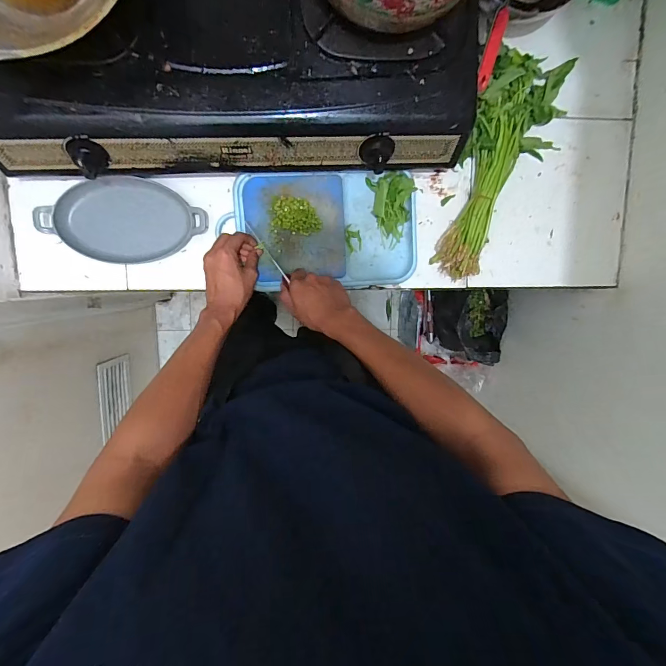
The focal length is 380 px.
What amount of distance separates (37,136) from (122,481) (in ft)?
1.617

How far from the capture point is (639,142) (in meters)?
0.663

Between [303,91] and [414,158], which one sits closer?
[303,91]

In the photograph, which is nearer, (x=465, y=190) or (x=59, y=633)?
(x=59, y=633)

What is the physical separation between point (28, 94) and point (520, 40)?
2.505ft

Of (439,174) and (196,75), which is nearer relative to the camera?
(196,75)

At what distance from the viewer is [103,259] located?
2.041 ft

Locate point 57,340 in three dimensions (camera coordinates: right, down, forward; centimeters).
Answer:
(-63.4, 1.8, 86.9)

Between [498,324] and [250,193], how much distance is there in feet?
2.447

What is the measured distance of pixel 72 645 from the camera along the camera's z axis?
178 millimetres

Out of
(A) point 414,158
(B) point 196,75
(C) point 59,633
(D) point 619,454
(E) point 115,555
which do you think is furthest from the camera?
(D) point 619,454

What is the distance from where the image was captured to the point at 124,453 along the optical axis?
0.343 meters

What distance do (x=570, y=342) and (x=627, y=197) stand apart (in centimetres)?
34.8

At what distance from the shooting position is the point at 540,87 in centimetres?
64.1

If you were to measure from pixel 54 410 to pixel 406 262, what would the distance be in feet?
2.802

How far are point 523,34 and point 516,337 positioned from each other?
70.0 cm

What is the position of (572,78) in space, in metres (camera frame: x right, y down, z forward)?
(0.421, -0.447, 0.662)

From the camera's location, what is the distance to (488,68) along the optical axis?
54.8 cm

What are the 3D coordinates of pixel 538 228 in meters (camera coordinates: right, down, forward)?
(0.376, -0.190, 0.689)

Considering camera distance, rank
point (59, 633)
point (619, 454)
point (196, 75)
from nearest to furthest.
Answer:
point (59, 633), point (196, 75), point (619, 454)

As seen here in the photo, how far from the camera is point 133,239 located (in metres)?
0.625

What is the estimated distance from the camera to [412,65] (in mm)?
520

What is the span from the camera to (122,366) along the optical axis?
115.6 centimetres
